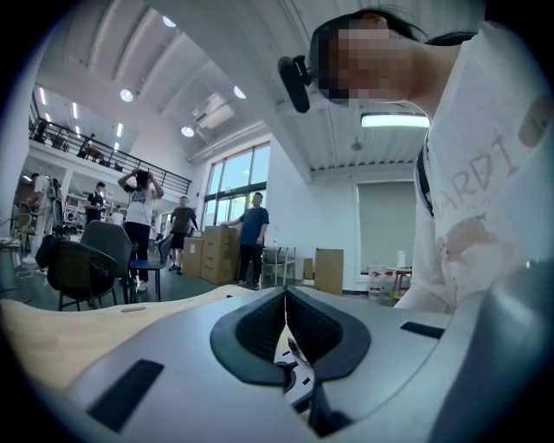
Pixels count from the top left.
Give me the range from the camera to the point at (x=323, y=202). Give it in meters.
3.07 meters.
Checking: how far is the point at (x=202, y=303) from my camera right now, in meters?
0.58 meters.
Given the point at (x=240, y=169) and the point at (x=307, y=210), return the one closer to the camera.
The point at (x=307, y=210).
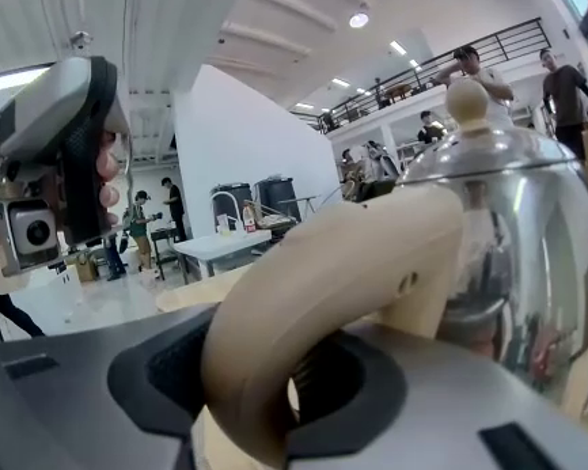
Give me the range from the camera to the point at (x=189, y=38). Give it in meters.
1.29 meters.
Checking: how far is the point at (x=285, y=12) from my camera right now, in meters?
3.32 meters.
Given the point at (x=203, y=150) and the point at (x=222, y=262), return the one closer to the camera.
The point at (x=222, y=262).
